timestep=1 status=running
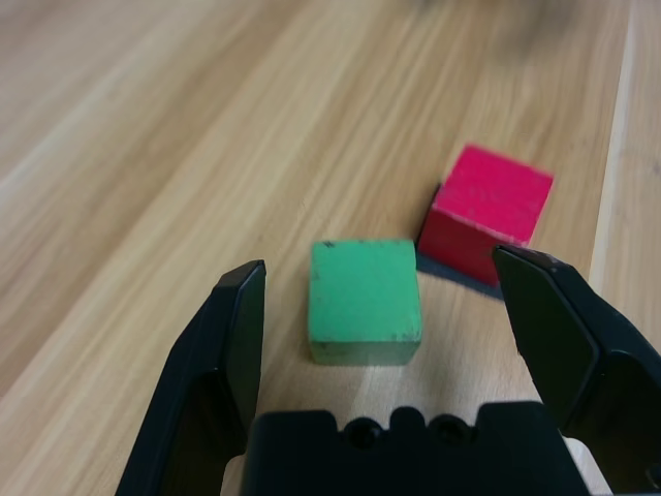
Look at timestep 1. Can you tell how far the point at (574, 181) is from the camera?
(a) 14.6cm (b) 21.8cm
b
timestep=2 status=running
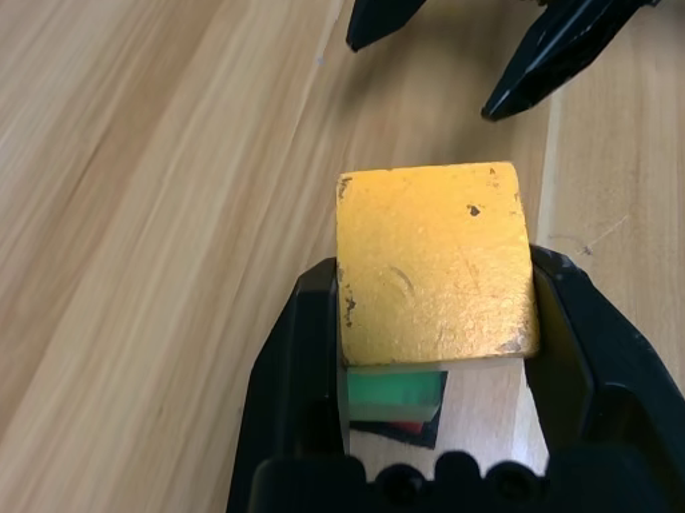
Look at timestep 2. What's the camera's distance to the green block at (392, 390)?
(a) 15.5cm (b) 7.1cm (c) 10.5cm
a
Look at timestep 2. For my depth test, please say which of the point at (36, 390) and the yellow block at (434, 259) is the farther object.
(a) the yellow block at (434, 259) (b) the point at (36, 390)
b
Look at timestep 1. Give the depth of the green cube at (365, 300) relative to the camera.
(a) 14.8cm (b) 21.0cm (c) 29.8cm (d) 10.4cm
a
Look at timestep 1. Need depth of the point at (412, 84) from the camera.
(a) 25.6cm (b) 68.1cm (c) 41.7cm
a
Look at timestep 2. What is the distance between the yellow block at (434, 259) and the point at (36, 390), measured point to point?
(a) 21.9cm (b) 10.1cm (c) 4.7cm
a
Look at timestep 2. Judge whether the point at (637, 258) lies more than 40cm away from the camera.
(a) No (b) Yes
a
